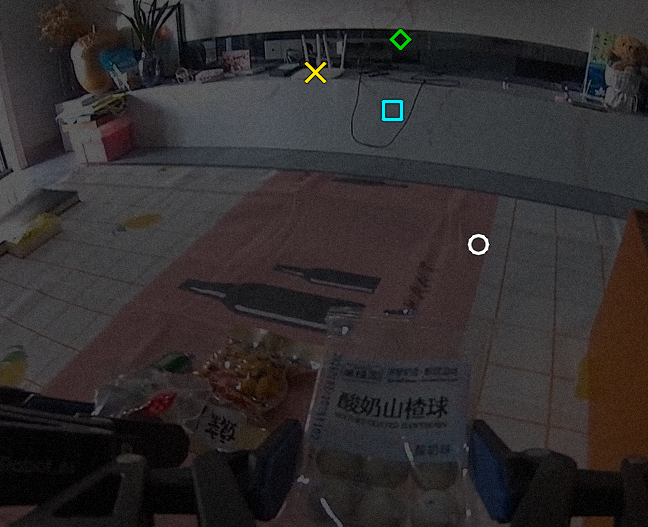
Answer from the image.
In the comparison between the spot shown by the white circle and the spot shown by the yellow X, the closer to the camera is the spot shown by the white circle.
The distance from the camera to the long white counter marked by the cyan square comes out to 1675 mm.
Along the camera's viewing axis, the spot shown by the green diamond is 1776 mm out.
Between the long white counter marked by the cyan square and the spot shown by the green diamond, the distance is 383 mm.
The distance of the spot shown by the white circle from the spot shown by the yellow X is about 1553 mm.
